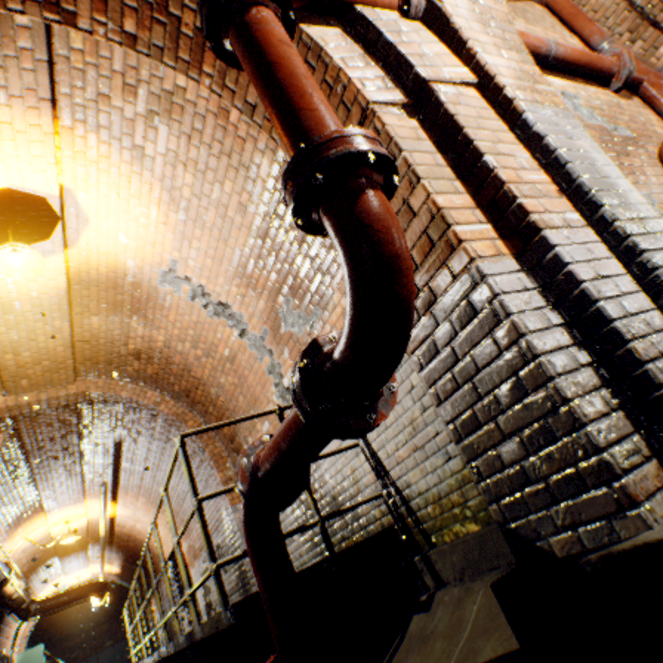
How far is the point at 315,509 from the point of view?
12.5 ft

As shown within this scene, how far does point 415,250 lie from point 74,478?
10.9 metres

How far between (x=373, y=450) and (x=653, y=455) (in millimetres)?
2627

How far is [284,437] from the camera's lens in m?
2.05

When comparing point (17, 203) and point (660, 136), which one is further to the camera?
point (17, 203)

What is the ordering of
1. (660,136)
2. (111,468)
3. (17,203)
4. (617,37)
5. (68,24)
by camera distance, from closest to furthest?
(68,24)
(660,136)
(17,203)
(617,37)
(111,468)

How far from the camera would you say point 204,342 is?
6.30m

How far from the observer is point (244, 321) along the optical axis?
553 cm

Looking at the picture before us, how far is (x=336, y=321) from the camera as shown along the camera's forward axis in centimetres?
419

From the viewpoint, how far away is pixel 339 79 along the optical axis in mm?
2386

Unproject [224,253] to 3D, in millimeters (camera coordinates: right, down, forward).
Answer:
(-1101, -820, 5004)

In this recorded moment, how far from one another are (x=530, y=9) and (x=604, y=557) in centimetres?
513

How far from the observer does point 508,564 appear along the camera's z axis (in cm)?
280

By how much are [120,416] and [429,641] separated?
7.28m

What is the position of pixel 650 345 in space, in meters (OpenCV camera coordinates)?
(1.21, 0.05, 1.72)

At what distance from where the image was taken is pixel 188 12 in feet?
8.85

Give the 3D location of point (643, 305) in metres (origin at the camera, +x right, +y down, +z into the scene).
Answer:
(1.29, -0.11, 1.86)

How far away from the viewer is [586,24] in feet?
14.5

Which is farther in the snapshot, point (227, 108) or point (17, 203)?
point (17, 203)

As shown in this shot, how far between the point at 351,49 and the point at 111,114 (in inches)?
98.4

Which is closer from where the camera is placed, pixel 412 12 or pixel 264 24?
pixel 264 24

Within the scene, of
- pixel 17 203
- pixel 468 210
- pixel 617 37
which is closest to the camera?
pixel 468 210

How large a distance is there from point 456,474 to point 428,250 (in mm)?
1788
